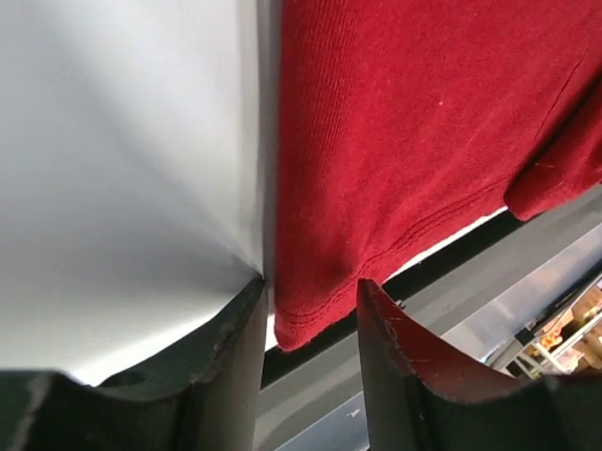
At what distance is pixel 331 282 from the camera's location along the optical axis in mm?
146

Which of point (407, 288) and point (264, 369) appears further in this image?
point (407, 288)

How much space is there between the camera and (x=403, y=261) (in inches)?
7.18

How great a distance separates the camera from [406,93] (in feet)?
0.366

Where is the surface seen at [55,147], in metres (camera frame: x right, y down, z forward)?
(-0.040, -0.013, 0.077)

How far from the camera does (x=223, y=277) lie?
0.134m

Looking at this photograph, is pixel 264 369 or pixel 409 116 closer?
pixel 409 116

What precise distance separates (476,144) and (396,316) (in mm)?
77

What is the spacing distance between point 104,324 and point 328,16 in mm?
91

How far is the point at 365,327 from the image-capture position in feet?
0.404

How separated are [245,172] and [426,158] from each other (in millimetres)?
61

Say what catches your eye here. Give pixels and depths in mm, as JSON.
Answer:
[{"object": "red cloth", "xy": [407, 99], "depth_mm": 113}]

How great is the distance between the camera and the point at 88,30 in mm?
68

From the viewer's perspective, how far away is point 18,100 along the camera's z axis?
2.72 inches

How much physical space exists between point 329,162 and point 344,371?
0.193m

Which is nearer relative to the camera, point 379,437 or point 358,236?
point 379,437

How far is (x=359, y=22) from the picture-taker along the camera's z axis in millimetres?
84

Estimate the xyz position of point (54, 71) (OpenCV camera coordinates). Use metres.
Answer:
(-0.036, -0.023, 0.069)
